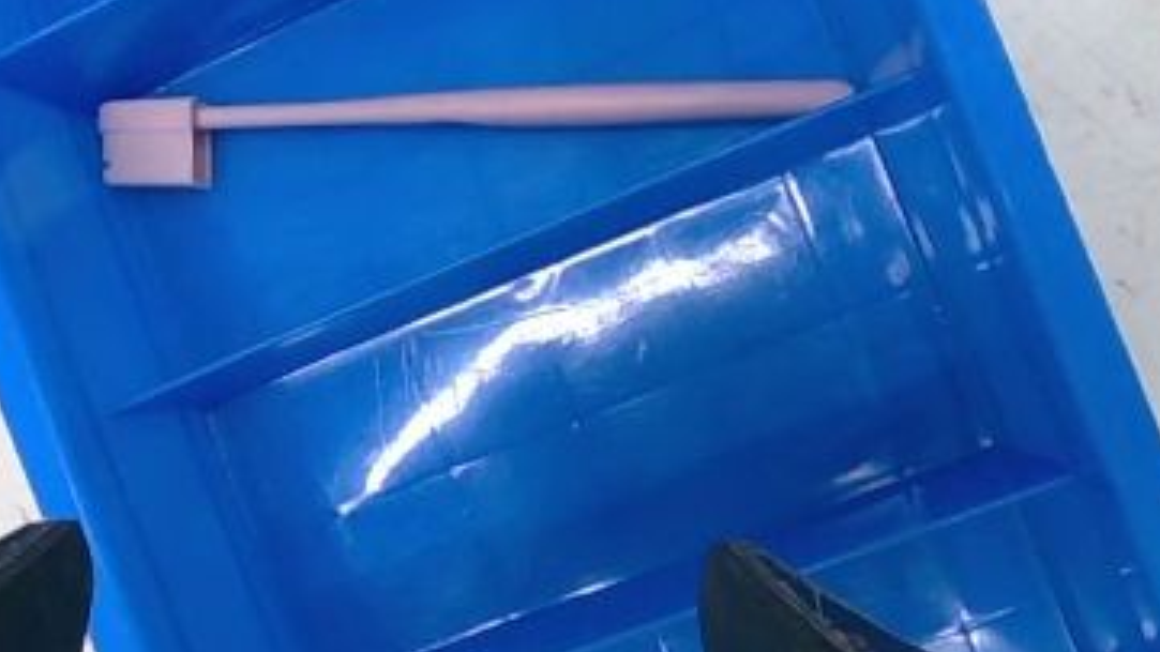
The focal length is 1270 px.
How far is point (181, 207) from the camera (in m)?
0.33
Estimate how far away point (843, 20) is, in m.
0.28
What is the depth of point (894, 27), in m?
0.24
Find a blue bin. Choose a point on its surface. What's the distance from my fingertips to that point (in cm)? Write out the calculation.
Where the fingertips would meet: pixel (387, 562), depth ≈ 14.9 cm
Blue bin: pixel (406, 415), depth ≈ 31.9 cm
Ahead = object depth - fingertip depth = 31.9 - 14.9 = 17.0 cm
Right of the fingertips ≈ -0.1 cm
Down from the fingertips ≈ -1.7 cm
Distance = √(ahead² + right² + down²) = √(17.0² + (-0.1)² + (-1.7)²) = 17.1 cm
